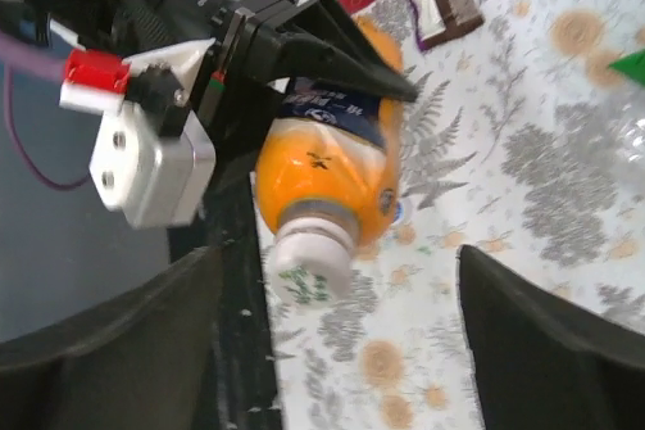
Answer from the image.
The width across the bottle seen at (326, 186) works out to 64 millimeters.
